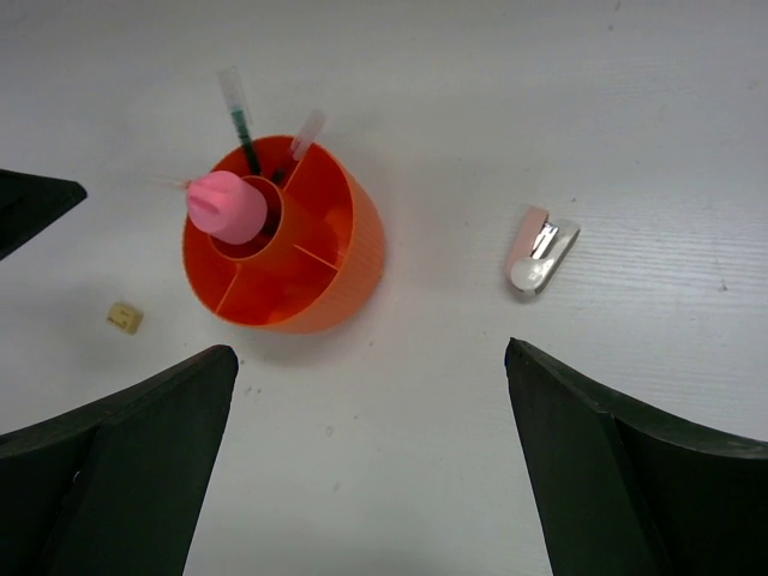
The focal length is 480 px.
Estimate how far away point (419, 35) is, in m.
0.448
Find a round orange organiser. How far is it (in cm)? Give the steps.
Position in the image: (300, 281)
Edge pixels: (182, 246), (383, 234)
Apparent size = sqrt((383 - 182)^2 + (246 - 234)^2) = 201 px
Actual size ≈ 15.9 cm
Depth = focal length * actual size / apparent size = 480 * 15.9 / 201 = 38.0 cm
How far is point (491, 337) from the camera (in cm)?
37.8
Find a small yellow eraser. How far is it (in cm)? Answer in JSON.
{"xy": [124, 315], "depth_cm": 48.3}
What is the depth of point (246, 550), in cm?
41.0
